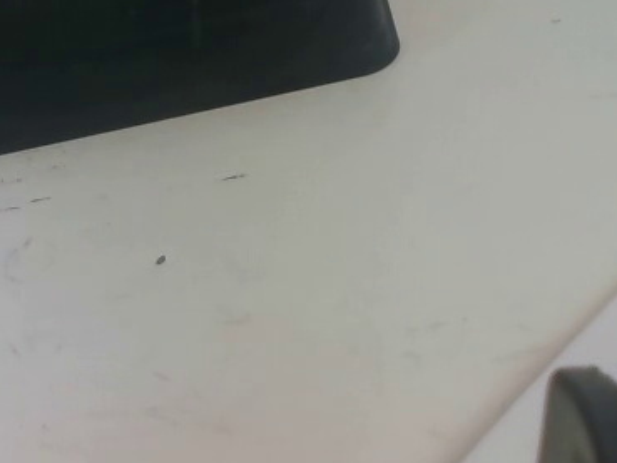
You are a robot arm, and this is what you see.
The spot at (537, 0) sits 0.418 meters from the camera.
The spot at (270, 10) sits 0.426 meters from the camera.
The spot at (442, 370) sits 0.285 meters from the camera.
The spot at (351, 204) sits 0.347 meters from the camera.
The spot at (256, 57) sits 0.407 meters from the camera.
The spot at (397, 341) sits 0.296 meters from the camera.
